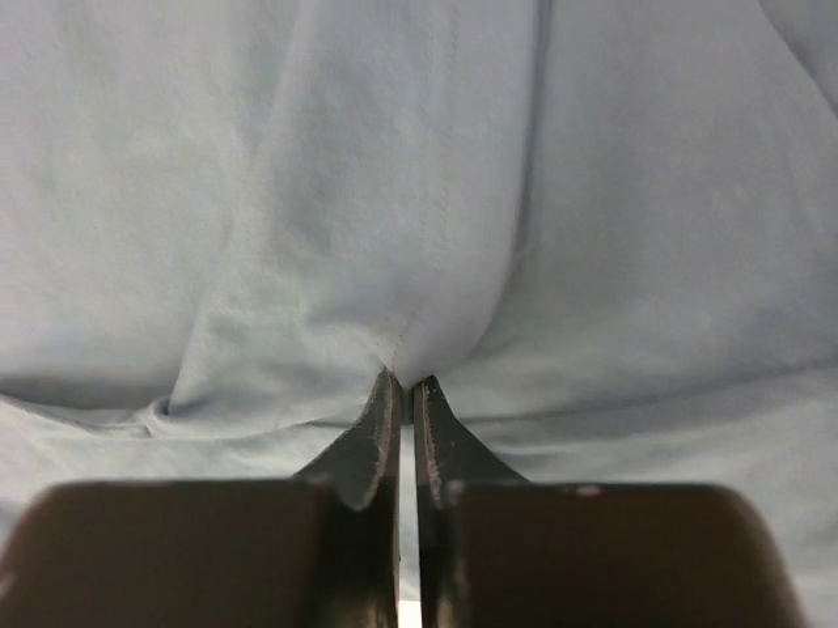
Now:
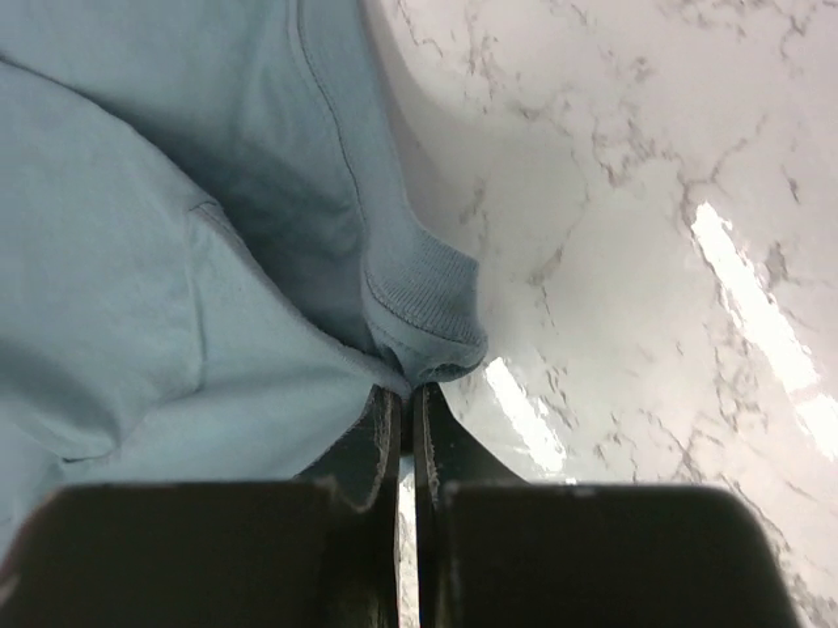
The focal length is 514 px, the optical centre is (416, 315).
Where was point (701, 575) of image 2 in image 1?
on the gripper
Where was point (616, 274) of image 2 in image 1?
out of view
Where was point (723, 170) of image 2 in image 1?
out of view
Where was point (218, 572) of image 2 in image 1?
on the gripper
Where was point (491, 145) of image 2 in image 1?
out of view
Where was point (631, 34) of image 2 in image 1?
out of view
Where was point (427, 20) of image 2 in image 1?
out of view
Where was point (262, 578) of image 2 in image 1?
on the gripper
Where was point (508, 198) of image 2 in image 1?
out of view
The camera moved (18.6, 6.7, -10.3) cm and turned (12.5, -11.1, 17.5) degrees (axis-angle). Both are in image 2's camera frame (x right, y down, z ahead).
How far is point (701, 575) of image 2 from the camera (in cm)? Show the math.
Match in image 1: it moves with the camera, so can't triangulate
Estimated depth ≈ 3.0 cm
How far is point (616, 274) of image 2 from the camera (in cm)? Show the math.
Match in image 1: out of view, so can't triangulate
Estimated depth ≈ 16.6 cm
